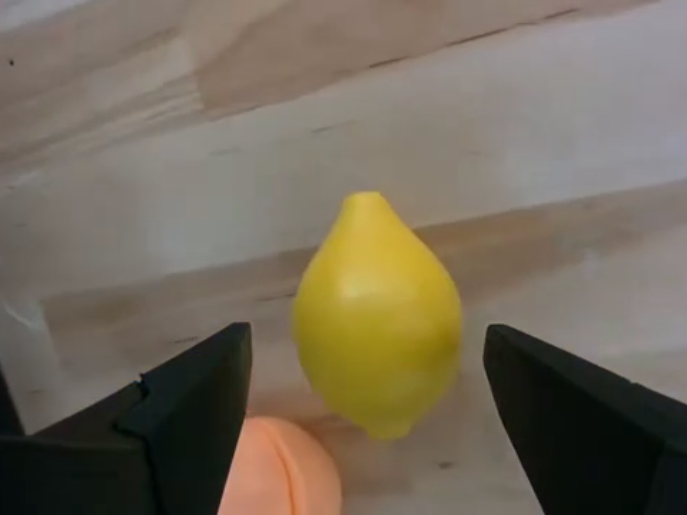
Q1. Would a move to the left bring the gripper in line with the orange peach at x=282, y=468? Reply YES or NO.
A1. YES

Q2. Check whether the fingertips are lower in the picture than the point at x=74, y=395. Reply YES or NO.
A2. NO

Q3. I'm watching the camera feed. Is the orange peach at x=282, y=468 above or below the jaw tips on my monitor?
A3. below

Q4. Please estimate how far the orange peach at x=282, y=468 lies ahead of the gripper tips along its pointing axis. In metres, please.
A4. ~0.012m

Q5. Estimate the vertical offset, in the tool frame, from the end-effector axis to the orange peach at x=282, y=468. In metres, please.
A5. 0.050m down

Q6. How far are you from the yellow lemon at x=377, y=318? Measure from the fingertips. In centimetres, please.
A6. ~0.7cm

